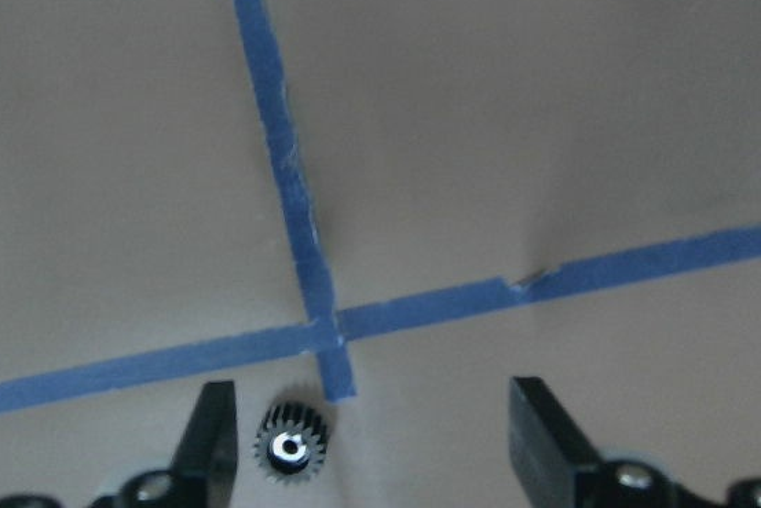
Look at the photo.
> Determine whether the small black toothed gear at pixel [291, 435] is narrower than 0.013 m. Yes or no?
No
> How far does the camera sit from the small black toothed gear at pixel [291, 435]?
The small black toothed gear at pixel [291, 435] sits 0.204 m from the camera.
